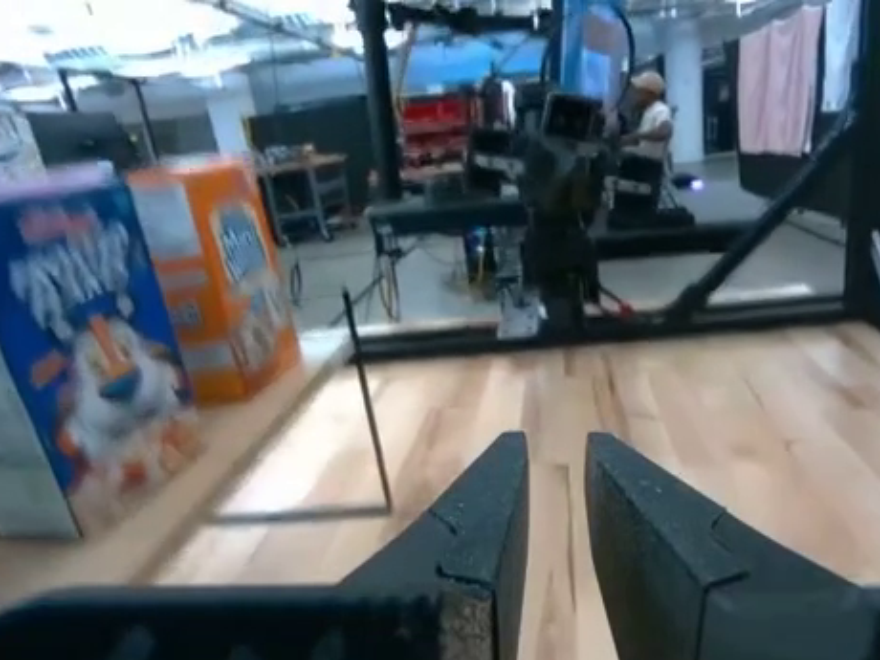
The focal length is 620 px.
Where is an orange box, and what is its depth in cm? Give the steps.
Location: (213, 249)
Endpoints: (185, 159), (254, 390)
Apparent size = √((254 - 185)² + (390 - 159)²) = 241 px
True size ≈ 12.3 cm
Depth = focal length × true size / apparent size = 620 × 12.3 / 241 = 31.6 cm
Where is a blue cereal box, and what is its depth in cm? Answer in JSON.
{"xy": [22, 287], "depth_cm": 19.9}
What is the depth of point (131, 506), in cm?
23.8
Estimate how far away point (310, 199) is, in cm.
544.8
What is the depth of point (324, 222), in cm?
549.2
